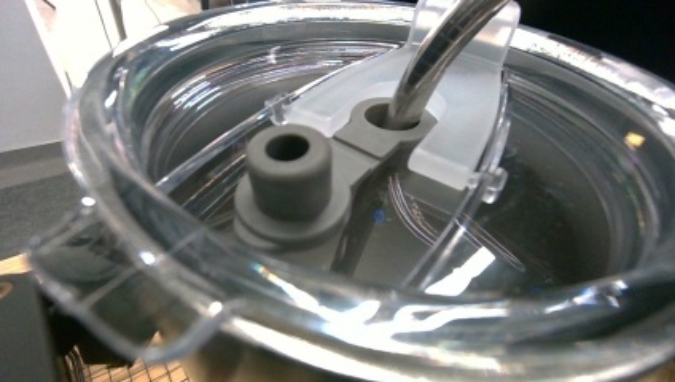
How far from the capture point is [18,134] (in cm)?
136.0

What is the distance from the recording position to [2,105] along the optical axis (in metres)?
1.285

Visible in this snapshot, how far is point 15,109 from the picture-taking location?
51.62 inches

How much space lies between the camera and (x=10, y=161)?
4.488 feet

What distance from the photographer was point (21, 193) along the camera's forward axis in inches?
49.76

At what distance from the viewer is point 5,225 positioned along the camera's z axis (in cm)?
115.8

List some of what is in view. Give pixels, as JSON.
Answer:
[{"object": "metal straw", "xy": [446, 48]}, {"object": "clear plastic lid", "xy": [459, 118]}]

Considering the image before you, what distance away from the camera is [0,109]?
1288 millimetres
